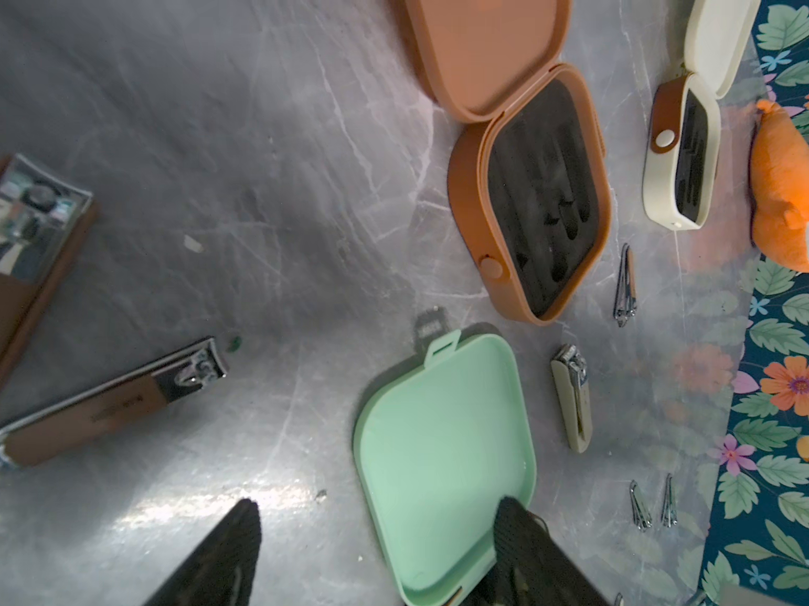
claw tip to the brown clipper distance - 8.0 centimeters
